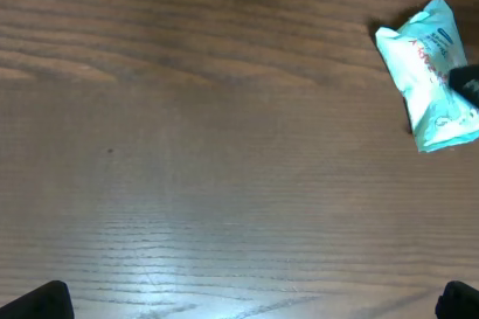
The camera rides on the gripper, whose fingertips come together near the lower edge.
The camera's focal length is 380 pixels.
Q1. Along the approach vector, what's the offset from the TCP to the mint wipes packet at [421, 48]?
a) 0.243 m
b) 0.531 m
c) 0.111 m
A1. a

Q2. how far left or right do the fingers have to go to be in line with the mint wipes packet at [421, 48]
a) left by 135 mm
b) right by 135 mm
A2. b

